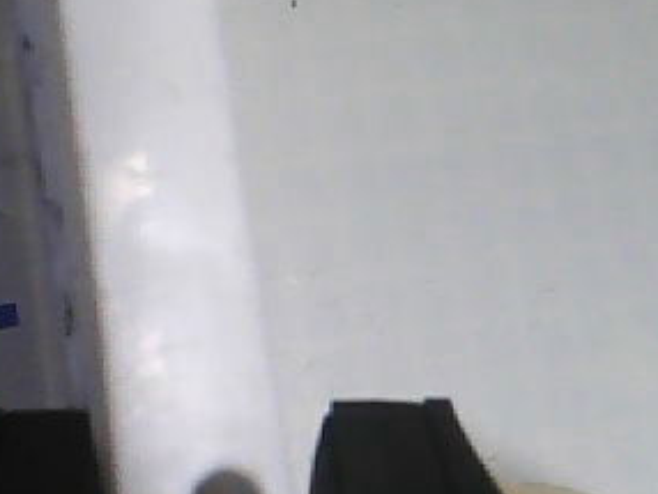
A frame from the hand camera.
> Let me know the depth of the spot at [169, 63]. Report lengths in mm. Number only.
99
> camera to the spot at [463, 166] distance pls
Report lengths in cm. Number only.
35.3
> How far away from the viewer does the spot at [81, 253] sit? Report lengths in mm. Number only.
97
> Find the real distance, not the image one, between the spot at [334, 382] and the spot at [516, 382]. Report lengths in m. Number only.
0.054
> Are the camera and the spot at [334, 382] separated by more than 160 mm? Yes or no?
yes
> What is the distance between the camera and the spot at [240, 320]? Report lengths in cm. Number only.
9.4
